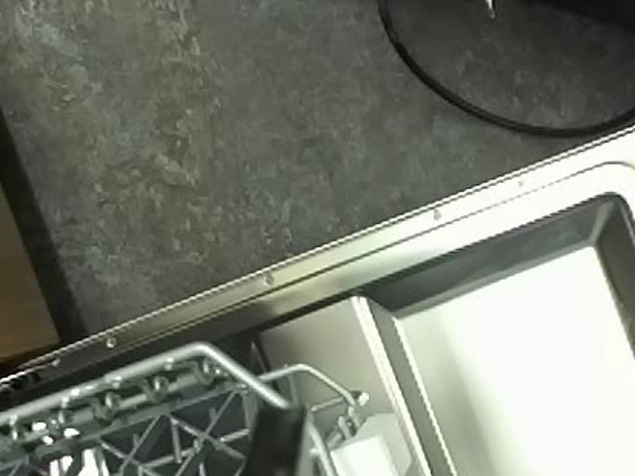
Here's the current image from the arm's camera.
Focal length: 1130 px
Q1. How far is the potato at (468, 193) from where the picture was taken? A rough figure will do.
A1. This image doesn't seem to have a potato in it.

